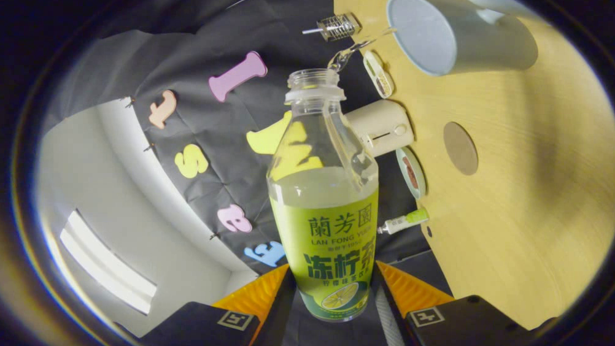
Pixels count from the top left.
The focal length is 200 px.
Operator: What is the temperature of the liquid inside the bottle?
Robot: The temperature of the liquid cannot be determined from the photo.
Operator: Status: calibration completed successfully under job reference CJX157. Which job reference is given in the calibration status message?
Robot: The job reference given is CJX157.
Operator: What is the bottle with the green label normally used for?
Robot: Holding a beverage
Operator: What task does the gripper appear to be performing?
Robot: Grasping a plastic bottle
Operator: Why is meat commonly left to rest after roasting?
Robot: Resting allows the meat to retain more of its juices when it is carved.
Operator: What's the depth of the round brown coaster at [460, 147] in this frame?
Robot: 26.9 cm
